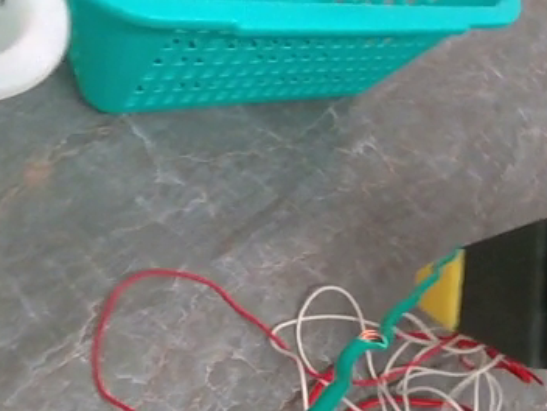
depth of the spot at column 398, row 389
[cm] Format: JSON
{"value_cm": 31.4}
Could you estimate how far the spot at column 17, row 277 is from the camera in cm? Format: JSON
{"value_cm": 25.7}
Give me the direct distance from the spot at column 44, row 358 to the spot at column 470, row 232. [cm] Format: JSON
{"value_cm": 27.6}
how far is it the spot at column 383, row 240 to the spot at column 398, row 389
[cm] Format: JSON
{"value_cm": 9.0}
